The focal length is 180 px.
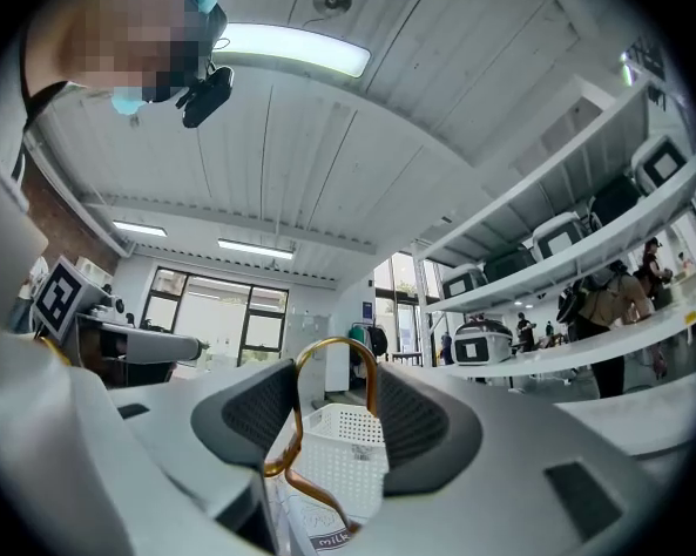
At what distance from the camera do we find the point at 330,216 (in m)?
2.32

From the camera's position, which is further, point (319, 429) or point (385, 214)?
point (385, 214)

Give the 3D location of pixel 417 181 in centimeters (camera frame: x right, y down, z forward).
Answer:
(79.7, -109.3, 179.7)

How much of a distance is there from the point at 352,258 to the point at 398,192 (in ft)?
5.48

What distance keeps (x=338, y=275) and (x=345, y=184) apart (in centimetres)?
242.7

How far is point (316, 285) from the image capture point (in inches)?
158.43

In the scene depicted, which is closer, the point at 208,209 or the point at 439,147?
the point at 439,147

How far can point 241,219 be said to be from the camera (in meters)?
2.14

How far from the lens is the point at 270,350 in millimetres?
3454

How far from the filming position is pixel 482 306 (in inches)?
47.08

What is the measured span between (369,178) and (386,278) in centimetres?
346.4

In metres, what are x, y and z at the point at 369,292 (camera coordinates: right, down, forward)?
(0.534, 0.372, 4.458)

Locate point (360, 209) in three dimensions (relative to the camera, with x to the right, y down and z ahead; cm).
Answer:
(17.4, -89.9, 222.5)

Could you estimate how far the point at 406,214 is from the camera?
229.7 cm

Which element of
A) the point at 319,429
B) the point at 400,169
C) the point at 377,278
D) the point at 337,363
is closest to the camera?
the point at 319,429

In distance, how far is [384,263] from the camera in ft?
16.90

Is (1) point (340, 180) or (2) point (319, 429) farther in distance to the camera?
(1) point (340, 180)

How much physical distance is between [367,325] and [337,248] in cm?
215.9

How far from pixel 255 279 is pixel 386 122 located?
151.88 inches

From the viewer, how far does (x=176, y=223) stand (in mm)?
2149

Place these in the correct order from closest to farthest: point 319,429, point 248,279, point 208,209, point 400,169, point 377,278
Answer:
point 319,429 < point 400,169 < point 208,209 < point 248,279 < point 377,278

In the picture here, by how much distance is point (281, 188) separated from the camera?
1.84 m

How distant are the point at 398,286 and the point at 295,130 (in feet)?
14.60
